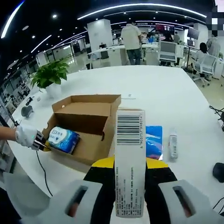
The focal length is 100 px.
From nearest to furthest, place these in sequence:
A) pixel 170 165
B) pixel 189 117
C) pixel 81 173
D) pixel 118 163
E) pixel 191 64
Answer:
pixel 118 163 → pixel 170 165 → pixel 81 173 → pixel 189 117 → pixel 191 64

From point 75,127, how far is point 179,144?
16.67 inches

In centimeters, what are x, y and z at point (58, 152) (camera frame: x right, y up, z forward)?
(-21.9, -15.7, 32.7)

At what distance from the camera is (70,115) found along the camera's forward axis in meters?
0.379

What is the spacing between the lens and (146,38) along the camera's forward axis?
3744 mm

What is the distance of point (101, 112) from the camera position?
1.171 ft

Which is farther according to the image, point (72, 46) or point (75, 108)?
point (72, 46)

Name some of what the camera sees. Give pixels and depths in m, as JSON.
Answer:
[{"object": "worktop", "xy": [166, 93], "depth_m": 0.491}, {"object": "barcoded carton", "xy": [129, 158], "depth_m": 0.081}]

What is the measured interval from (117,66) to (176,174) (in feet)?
3.465

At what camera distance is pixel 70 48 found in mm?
4836

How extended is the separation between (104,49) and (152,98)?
3371 mm

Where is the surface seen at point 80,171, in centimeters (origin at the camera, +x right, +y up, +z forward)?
(-11.6, -20.0, 28.2)

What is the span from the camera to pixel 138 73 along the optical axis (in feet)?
2.516

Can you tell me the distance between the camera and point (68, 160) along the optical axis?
32.0cm

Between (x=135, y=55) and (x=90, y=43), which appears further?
(x=90, y=43)

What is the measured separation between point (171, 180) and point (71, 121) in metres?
0.407

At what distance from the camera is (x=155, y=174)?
6.6 centimetres

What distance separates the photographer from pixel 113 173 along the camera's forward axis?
0.076 metres
